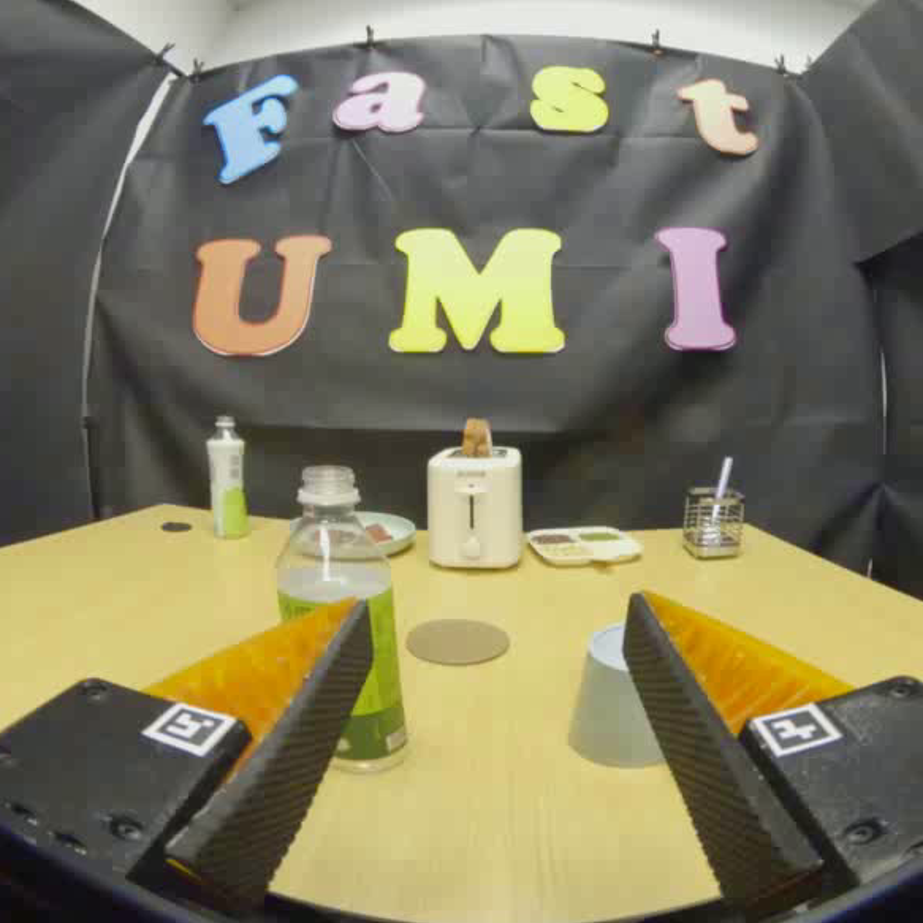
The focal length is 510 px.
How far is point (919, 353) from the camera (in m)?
0.775
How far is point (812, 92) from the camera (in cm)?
92.1
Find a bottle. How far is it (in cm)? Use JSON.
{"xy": [383, 683], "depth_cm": 21.6}
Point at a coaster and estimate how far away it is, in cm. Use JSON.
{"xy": [458, 643], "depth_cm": 40.6}
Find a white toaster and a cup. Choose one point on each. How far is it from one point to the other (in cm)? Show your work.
White toaster: pixel (474, 505), depth ≈ 64.2 cm
Cup: pixel (613, 698), depth ≈ 22.5 cm
Difference in the image plane ≈ 10.4 cm
Depth difference = 64.2 − 22.5 = 41.7 cm
Distance = √(difference in the image plane² + depth difference²) = √(10.4² + 41.7²) = 43.0 cm
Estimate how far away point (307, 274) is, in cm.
94.5
